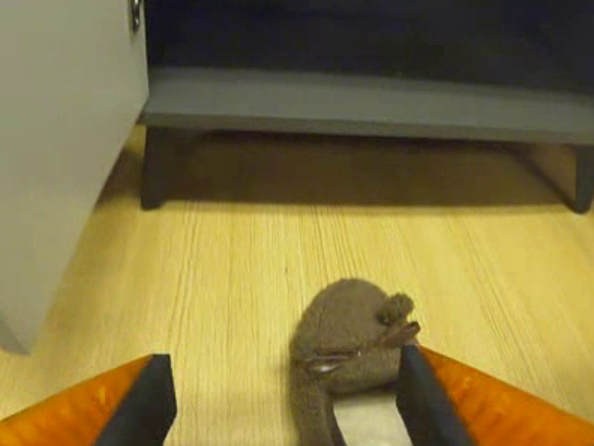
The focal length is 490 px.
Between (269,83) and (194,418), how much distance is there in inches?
11.98

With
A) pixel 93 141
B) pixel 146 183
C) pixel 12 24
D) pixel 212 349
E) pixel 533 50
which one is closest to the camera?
pixel 12 24

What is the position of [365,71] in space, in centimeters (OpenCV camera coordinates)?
(6.5, -16.0, 42.5)

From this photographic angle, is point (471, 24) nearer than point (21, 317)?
No

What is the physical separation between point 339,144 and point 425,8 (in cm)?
24.3

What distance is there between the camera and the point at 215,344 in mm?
336

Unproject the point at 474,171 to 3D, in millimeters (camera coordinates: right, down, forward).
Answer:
(205, -61, 524)

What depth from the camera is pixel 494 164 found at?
1.765ft

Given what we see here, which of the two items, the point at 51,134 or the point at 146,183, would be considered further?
the point at 146,183

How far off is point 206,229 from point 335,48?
242 mm

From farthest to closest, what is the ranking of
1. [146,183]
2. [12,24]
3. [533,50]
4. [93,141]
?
[533,50] → [146,183] → [93,141] → [12,24]

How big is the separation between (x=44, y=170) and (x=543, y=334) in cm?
37.9

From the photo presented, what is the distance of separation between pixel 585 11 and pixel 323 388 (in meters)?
0.53

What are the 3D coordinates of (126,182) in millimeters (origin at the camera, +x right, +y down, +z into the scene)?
(-171, -43, 460)

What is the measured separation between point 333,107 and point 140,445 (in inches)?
12.65

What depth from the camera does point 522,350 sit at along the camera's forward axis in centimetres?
34.3

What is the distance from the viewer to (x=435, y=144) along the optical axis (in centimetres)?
56.0

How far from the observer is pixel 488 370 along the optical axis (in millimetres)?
329

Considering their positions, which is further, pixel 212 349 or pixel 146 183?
pixel 146 183

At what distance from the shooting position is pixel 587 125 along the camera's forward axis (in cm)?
39.3

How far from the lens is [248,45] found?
1.463 ft

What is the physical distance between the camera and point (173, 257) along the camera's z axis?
39.4 centimetres

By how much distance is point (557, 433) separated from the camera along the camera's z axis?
9.3 centimetres
